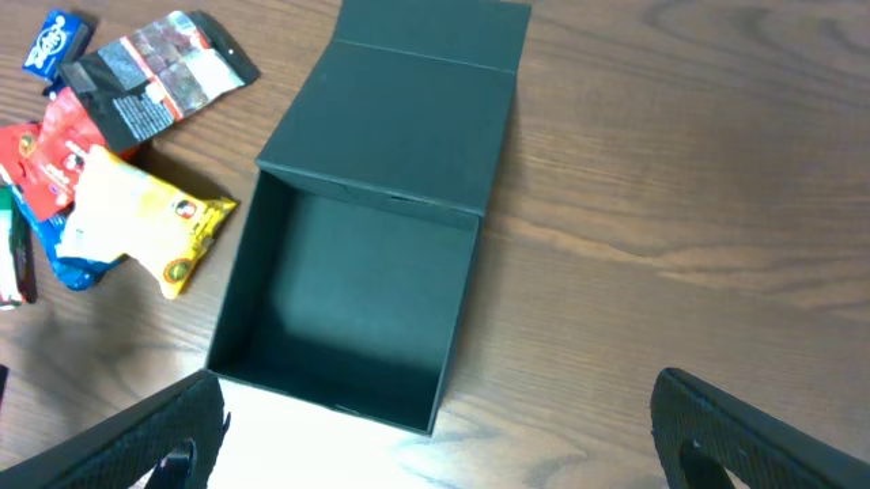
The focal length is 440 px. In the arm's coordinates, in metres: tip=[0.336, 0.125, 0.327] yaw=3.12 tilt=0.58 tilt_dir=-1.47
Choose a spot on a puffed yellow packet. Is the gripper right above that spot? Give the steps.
Puffed yellow packet: pixel (137, 218)
Spot straight below the gripper: (459, 332)
Gap right in the image ~ -0.302 m
Gap up in the image ~ 0.102 m
Image right, in the arm's axes = (cos(yaw), sin(yaw)) = (cos(3.12), sin(3.12)) = (-1.000, 0.022)
Image up, in the arm's axes = (-sin(yaw), cos(yaw)) = (-0.022, -1.000)
Move = gap right * image right + gap up * image up = -0.302 * (-1.000, 0.022) + 0.102 * (-0.022, -1.000) = (0.300, -0.109) m
Target = tip + move = (0.336, 0.125) + (0.300, -0.109) = (0.636, 0.016) m
Distance to move = sqrt(0.300**2 + (-0.109)**2) = 0.319 m
Lined up (within 0.02 m)? 0.319 >= 0.02, so no
